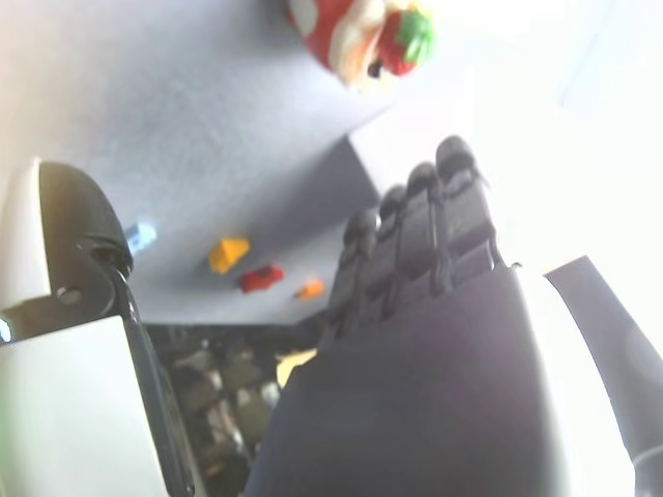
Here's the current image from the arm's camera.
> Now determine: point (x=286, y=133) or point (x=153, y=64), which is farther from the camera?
Point (x=286, y=133)
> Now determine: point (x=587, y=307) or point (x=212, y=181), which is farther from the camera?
Point (x=587, y=307)
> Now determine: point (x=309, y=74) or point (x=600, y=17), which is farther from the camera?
Point (x=600, y=17)
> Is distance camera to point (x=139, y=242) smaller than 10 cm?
No
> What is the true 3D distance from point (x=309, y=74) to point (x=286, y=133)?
4.9 cm
